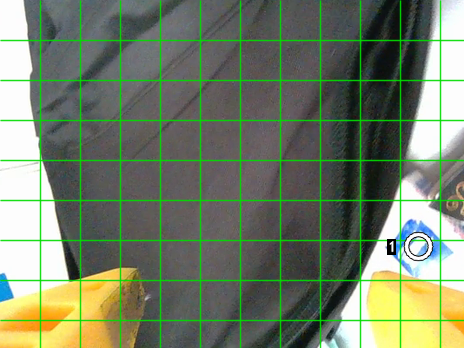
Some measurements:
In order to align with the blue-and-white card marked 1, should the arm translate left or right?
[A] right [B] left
[A]
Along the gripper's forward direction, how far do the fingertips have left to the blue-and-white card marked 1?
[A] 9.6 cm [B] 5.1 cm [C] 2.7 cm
[A]
